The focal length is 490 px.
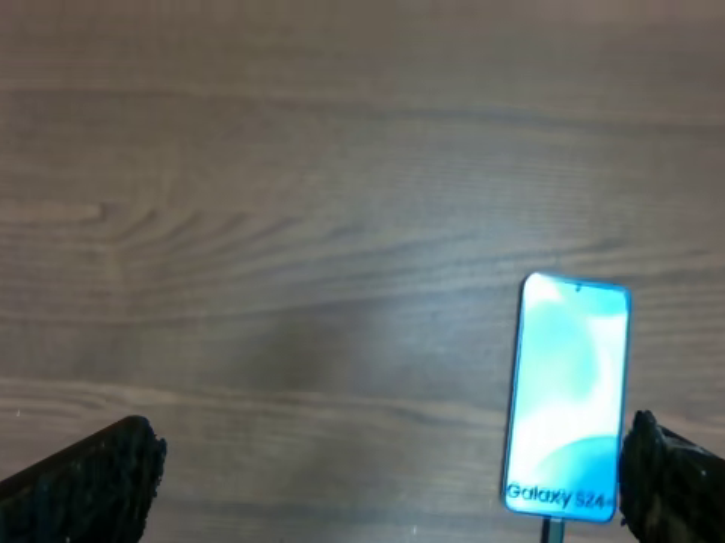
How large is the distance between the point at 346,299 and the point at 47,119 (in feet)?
0.831

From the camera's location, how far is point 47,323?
0.348 meters

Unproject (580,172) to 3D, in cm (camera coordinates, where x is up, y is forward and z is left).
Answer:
(7.3, 35.1, -16.1)

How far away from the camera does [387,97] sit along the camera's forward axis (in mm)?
363

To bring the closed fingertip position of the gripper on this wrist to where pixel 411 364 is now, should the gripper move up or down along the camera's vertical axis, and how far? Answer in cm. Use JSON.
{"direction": "down", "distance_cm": 3.0}

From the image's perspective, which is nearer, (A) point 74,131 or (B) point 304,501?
(B) point 304,501

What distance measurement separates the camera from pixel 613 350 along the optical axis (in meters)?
0.325

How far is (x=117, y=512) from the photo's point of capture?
0.284 ft

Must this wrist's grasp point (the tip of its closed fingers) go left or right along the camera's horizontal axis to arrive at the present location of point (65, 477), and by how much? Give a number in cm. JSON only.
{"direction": "left", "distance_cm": 4.9}

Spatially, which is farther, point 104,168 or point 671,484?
point 104,168

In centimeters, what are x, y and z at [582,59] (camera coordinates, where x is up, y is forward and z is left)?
(16.3, 36.3, -16.8)

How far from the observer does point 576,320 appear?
12.94 inches

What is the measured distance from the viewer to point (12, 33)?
37.9 centimetres

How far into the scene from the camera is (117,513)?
0.285 ft

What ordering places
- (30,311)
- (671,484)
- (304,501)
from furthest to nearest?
(30,311)
(304,501)
(671,484)

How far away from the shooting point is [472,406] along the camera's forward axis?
33.1cm

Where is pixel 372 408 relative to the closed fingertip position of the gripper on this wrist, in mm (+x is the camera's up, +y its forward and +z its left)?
(-59, 238, -1)

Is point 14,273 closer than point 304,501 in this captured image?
No

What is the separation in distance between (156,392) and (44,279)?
0.112 meters

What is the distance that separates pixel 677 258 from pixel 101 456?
0.377 m

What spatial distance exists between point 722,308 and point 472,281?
184 mm

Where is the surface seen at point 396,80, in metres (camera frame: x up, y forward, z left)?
(0.142, 0.365, -0.026)

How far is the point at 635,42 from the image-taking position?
0.364 metres

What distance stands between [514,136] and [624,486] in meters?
0.305

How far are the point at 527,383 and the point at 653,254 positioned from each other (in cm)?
13.4

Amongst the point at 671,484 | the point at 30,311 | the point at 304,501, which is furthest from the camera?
the point at 30,311

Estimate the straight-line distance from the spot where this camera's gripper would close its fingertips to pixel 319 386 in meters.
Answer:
0.248
